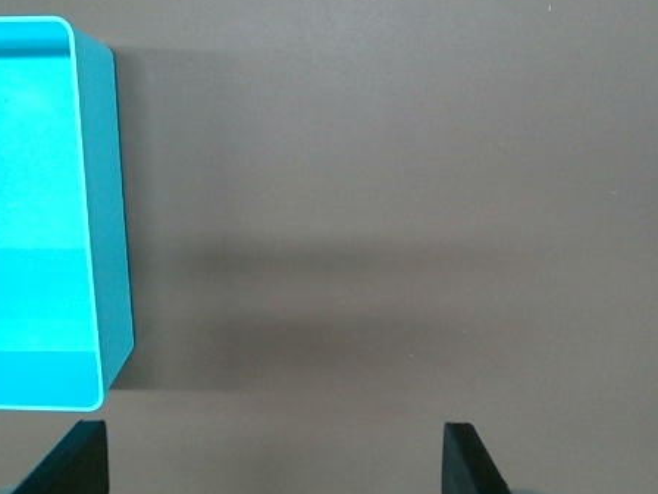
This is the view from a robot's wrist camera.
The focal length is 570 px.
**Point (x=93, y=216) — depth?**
463 mm

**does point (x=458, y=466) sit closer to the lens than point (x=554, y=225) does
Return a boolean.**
true

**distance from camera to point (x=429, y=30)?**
504 mm

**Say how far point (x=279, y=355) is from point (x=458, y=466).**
455 mm

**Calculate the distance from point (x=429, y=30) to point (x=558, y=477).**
469 mm

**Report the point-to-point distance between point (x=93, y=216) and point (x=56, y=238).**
119 mm

